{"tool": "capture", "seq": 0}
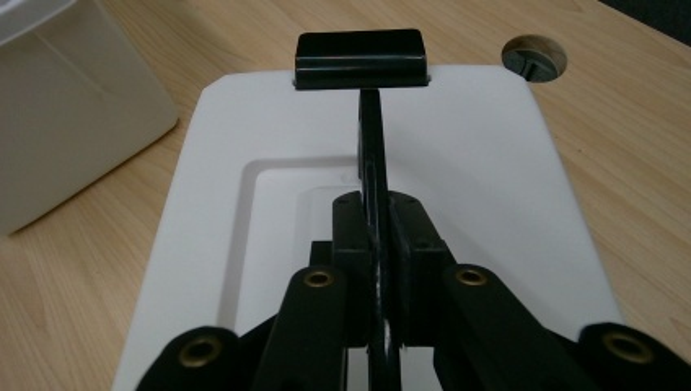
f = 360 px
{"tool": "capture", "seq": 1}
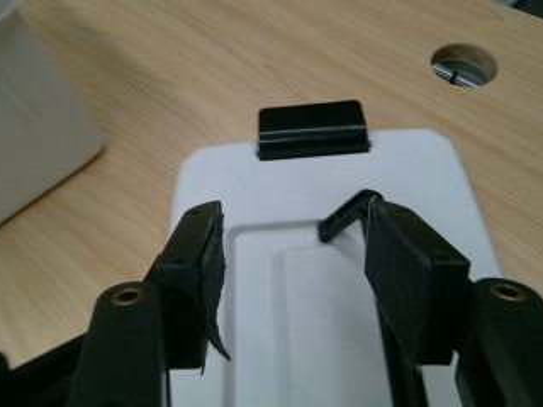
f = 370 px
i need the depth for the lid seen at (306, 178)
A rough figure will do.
22 centimetres

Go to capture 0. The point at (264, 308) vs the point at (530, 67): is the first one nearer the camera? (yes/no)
yes

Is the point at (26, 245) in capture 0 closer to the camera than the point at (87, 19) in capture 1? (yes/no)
yes

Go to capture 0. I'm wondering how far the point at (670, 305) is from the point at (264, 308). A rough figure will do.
23 centimetres

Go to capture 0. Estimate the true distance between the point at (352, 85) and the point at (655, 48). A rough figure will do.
29 centimetres

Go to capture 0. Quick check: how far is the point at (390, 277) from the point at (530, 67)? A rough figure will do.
29 centimetres

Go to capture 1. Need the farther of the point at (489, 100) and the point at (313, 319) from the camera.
the point at (489, 100)

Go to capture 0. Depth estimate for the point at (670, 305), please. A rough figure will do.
20 centimetres

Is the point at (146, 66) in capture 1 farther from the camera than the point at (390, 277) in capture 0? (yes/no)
yes

